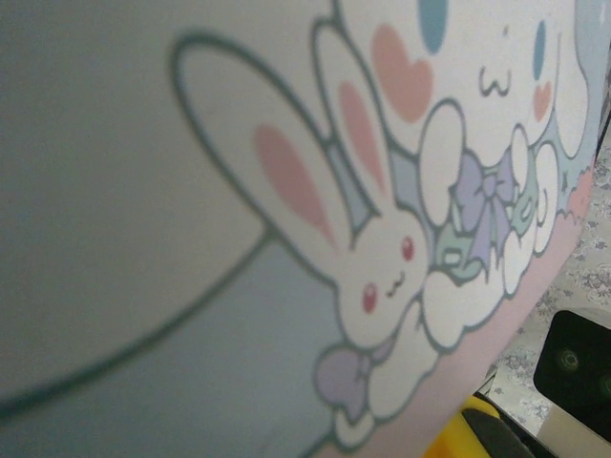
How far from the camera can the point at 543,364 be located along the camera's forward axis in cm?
16.4

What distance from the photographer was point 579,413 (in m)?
0.15

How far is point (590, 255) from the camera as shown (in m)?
0.58

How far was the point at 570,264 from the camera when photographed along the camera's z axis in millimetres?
596

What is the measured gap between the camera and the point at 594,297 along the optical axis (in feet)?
1.89

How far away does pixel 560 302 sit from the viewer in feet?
1.97

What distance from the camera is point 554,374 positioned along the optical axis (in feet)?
0.52

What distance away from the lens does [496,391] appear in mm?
654

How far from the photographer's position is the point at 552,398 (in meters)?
0.16
